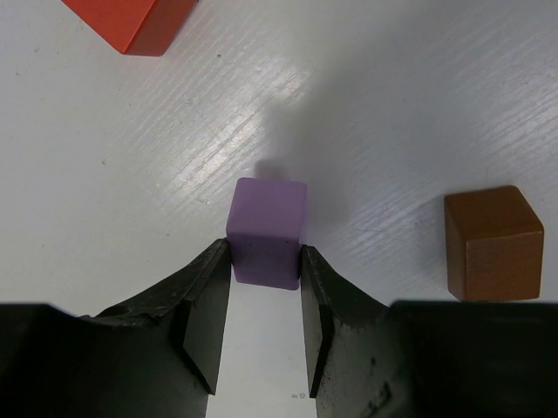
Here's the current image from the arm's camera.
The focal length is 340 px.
Question: Of the two ends of the x-interval covering the brown cube at (494, 232) and the purple block at (266, 224), which, left or right, is set by the purple block at (266, 224)?
Answer: Left

Question: If the photo were rotated 90 degrees counterclockwise, would the brown cube at (494, 232) appear above or below the purple block at (266, 224)?
Answer: Above

